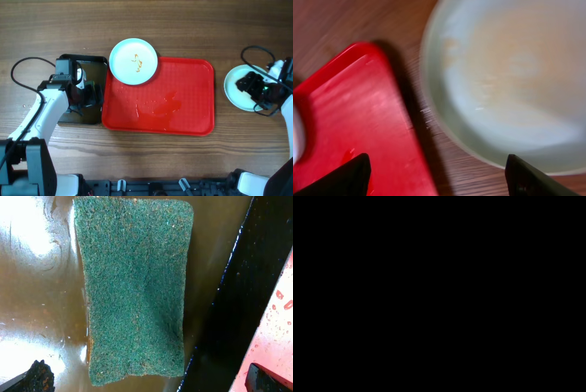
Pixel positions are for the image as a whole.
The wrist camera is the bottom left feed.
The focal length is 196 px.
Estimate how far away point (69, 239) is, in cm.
10.8
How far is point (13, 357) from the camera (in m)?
0.12
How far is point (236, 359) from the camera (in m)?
0.10
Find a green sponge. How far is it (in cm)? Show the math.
Position in the image: (134, 286)
Edges: (86, 291), (184, 291)
Apparent size = 184 − 86 = 98 px
Real size ≈ 5.9 cm
Distance = focal length × real size ÷ apparent size = 196 × 5.9 ÷ 98 = 11.8 cm
